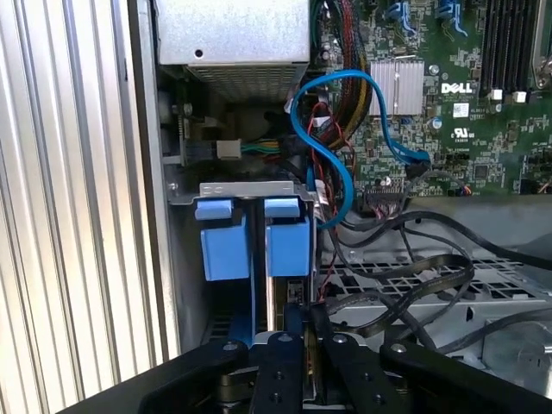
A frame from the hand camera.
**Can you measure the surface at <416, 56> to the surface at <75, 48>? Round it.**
29 cm.

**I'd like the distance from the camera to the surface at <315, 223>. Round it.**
17 cm.

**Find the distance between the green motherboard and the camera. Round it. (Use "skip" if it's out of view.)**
29 cm.

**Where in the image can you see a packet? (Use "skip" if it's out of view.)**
skip

